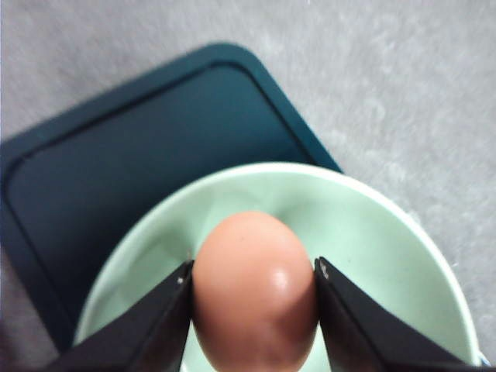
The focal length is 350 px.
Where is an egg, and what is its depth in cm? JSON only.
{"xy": [256, 315], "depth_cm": 9.8}
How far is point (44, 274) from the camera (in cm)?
16.7
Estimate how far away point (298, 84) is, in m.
0.221
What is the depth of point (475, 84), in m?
0.239
